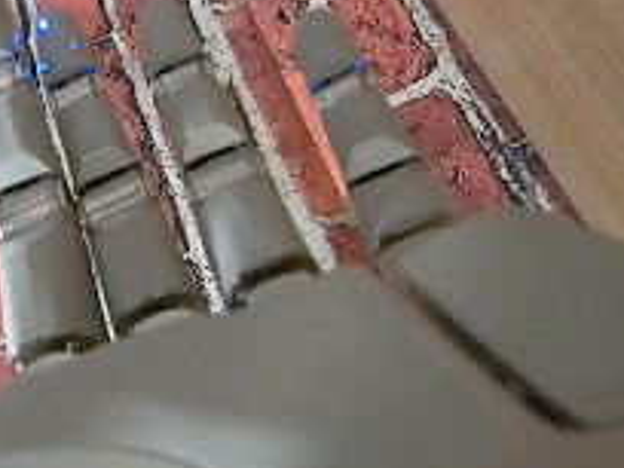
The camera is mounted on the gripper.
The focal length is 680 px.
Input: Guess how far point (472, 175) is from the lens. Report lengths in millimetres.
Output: 494mm.
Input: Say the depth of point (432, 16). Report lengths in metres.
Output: 0.524m.
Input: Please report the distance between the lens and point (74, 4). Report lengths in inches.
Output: 22.2in.
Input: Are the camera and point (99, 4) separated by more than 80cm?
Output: No.
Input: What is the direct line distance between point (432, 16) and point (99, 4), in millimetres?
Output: 263mm.
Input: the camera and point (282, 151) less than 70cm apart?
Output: Yes.
